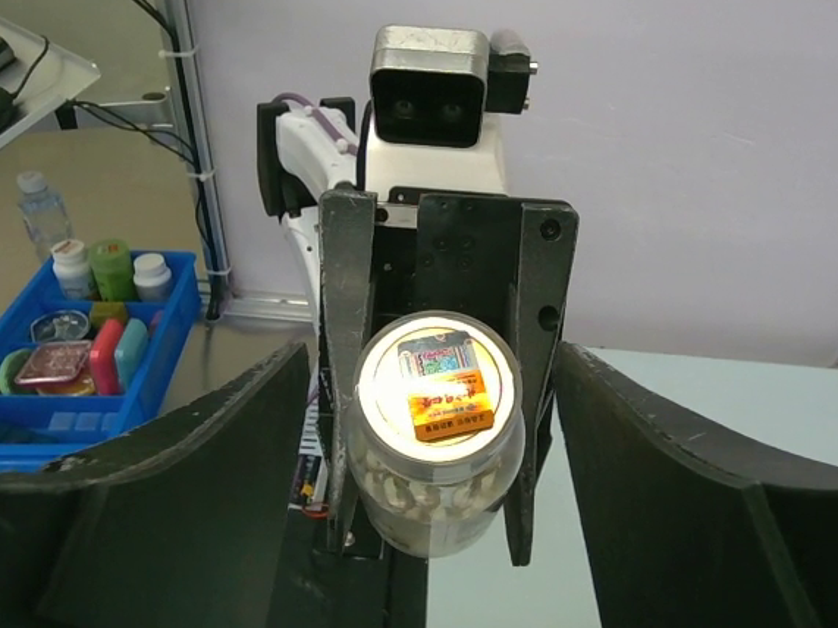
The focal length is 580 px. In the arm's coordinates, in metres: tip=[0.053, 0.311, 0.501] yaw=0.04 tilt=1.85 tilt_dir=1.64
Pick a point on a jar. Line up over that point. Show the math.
Jar: at (433, 479)
Spot straight below the gripper: (430, 352)
Offset right in the image ≈ 0.002 m
Offset up in the image ≈ -0.026 m
Image right, in the arm's axes = (cos(yaw), sin(yaw)) = (cos(0.04), sin(0.04)) = (0.999, 0.040)
Image up, in the arm's axes = (-sin(yaw), cos(yaw)) = (-0.040, 0.999)
Move = offset right × image right + offset up × image up = 0.002 × (0.999, 0.040) + (-0.026) × (-0.040, 0.999) = (0.003, -0.026) m
Goal = tip + move = (0.053, 0.311) + (0.003, -0.026) = (0.056, 0.285) m
Distance to move = √(0.003² + (-0.026)²) = 0.026 m
Lined up before the move (within 0.02 m)? 0.026 ≥ 0.02, so no
